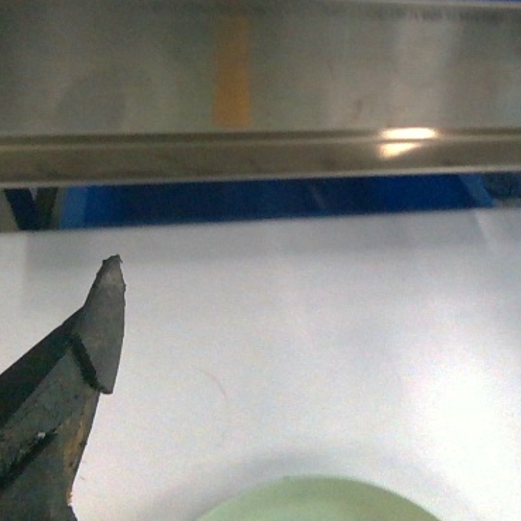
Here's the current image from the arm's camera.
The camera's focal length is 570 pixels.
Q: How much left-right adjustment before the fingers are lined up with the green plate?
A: 0.8 centimeters left or so.
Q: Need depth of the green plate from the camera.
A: Roughly 25.9 centimeters.
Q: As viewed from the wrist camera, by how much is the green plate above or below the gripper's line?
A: Roughly 18.4 centimeters down.
